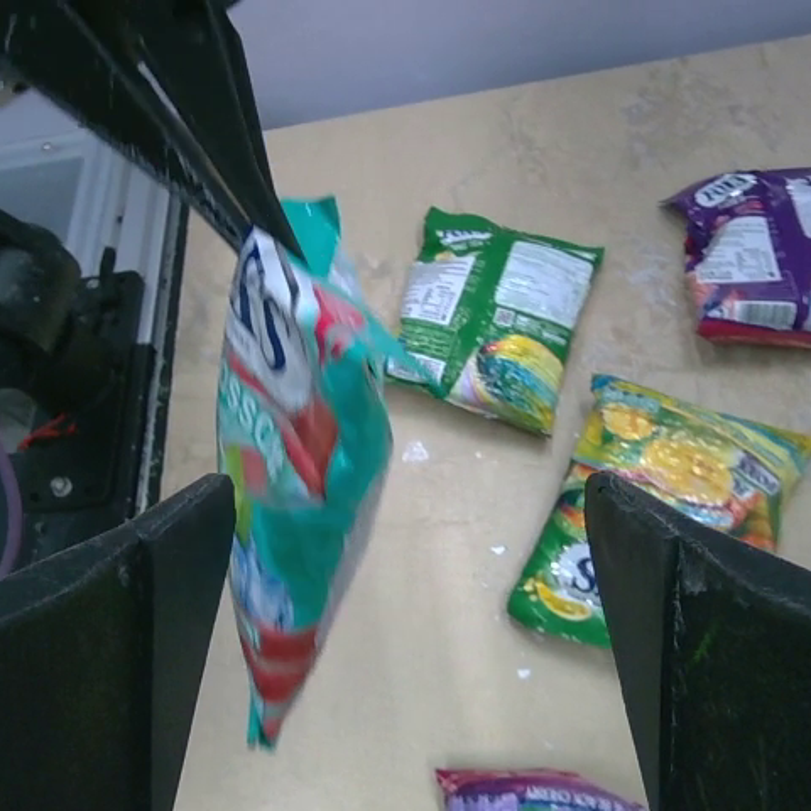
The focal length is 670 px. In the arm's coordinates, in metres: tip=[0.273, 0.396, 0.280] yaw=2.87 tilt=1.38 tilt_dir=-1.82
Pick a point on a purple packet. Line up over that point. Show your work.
Purple packet: at (783, 252)
Spot straight below the gripper: (479, 653)
Offset right in the image ~ 0.214 m
Offset up in the image ~ 0.236 m
Image right, in the arm's axes = (cos(yaw), sin(yaw)) = (cos(2.87), sin(2.87)) = (-0.963, 0.268)
Image up, in the arm's axes = (-sin(yaw), cos(yaw)) = (-0.268, -0.963)
Move = offset right * image right + offset up * image up = 0.214 * (-0.963, 0.268) + 0.236 * (-0.268, -0.963) = (-0.269, -0.170) m
Target = tip + move = (0.273, 0.396) + (-0.269, -0.170) = (0.004, 0.226) m
Length of the move = sqrt((-0.269)**2 + (-0.170)**2) = 0.318 m
Lined up to begin with (within 0.02 m)? 0.318 >= 0.02, so no
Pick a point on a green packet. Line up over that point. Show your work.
Green packet: at (494, 299)
Spot straight below the gripper: (479, 653)
Offset right in the image ~ 0.024 m
Offset up in the image ~ 0.220 m
Image right, in the arm's axes = (cos(yaw), sin(yaw)) = (cos(2.87), sin(2.87)) = (-0.963, 0.268)
Image up, in the arm's axes = (-sin(yaw), cos(yaw)) = (-0.268, -0.963)
Move = offset right * image right + offset up * image up = 0.024 * (-0.963, 0.268) + 0.220 * (-0.268, -0.963) = (-0.082, -0.205) m
Target = tip + move = (0.273, 0.396) + (-0.082, -0.205) = (0.191, 0.191) m
Length of the move = sqrt((-0.082)**2 + (-0.205)**2) = 0.221 m
Lined up to begin with (within 0.02 m)? 0.221 >= 0.02, so no
